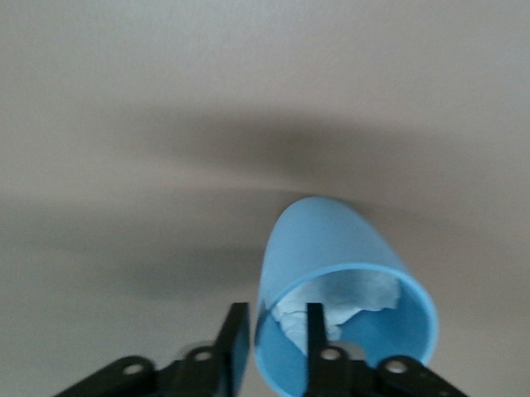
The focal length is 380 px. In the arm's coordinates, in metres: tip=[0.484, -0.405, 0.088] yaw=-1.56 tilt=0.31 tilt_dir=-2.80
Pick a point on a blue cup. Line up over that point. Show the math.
Blue cup: pixel (327, 239)
Going straight down, the gripper lands at: (271, 252)
Gap right in the image ≈ 0.027 m
Gap up in the image ≈ 0.025 m
Image right, in the arm's axes = (cos(yaw), sin(yaw)) = (cos(-1.56), sin(-1.56)) = (0.011, -1.000)
Image up, in the arm's axes = (-sin(yaw), cos(yaw)) = (1.000, 0.011)
Move = gap right · image right + gap up · image up = 0.027 · (0.011, -1.000) + 0.025 · (1.000, 0.011) = (0.025, -0.027) m
New position = tip + move = (0.484, -0.405) + (0.025, -0.027) = (0.509, -0.432) m
Distance to move = √(0.025² + (-0.027)²) = 0.037 m
Lined up before the move (within 0.02 m)? 0.037 ≥ 0.02, so no
